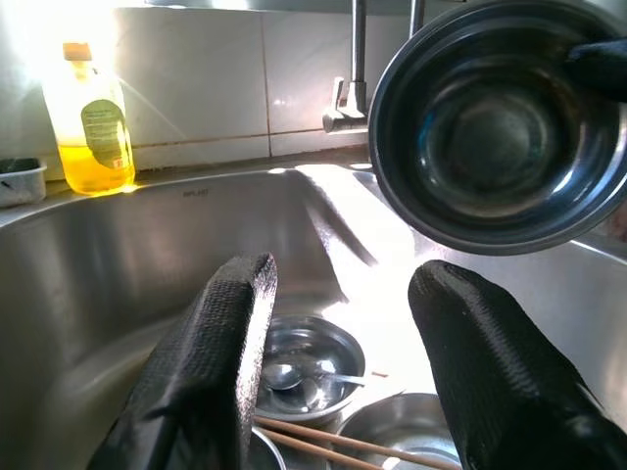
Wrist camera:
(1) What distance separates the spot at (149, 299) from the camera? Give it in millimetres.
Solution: The depth is 474 mm.
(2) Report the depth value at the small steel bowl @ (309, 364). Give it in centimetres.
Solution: About 45.5 cm from the camera.
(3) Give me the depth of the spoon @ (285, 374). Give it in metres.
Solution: I'd say 0.441 m.
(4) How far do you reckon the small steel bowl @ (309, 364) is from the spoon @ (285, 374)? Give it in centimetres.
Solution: About 3.0 cm.
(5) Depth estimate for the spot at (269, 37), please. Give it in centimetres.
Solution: Roughly 52.3 cm.
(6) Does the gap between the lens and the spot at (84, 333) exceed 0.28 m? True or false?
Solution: true
